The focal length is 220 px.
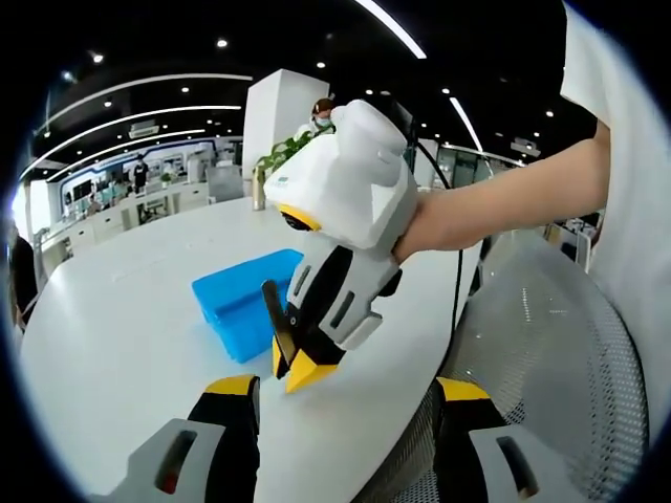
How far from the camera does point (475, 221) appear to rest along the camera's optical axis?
5.52 inches

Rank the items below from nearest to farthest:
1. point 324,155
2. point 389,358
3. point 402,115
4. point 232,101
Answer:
point 324,155 → point 389,358 → point 402,115 → point 232,101

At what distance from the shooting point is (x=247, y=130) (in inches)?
100.75

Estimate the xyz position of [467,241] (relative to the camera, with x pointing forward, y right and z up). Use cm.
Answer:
(15.3, 9.2, 2.4)

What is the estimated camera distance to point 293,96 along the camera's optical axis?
218.0 centimetres

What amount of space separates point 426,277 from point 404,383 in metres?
0.252

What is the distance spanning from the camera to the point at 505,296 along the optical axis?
0.257 m

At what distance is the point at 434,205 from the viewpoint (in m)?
0.138

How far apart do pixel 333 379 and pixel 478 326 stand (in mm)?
210

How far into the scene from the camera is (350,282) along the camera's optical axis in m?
0.144

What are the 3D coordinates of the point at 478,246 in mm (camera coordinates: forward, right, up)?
(617, 416, 81)

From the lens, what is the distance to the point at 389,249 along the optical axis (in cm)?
12.7

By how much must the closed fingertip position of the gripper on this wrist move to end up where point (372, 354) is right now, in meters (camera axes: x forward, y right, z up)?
(0.120, 0.024, -0.034)

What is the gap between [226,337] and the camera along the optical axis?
0.589 ft

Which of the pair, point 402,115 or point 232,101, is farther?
point 232,101

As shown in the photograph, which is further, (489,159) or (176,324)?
(489,159)

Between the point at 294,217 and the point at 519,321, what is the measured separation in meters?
0.265

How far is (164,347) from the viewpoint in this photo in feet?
0.634

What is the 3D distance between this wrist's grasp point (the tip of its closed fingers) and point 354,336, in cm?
2.9

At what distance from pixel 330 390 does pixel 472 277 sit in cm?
38.3

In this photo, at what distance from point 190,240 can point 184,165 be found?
5.243 meters

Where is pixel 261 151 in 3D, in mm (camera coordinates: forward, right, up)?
(2555, -1192, 1667)

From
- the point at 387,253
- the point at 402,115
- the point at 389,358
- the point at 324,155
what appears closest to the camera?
the point at 324,155

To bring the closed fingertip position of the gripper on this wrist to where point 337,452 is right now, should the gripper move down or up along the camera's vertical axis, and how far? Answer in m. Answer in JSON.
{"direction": "down", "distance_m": 0.085}

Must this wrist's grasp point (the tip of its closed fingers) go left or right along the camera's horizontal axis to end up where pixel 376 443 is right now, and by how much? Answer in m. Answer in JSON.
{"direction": "right", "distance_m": 0.020}

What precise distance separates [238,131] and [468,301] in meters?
5.506

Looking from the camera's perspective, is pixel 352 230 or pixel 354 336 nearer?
pixel 352 230
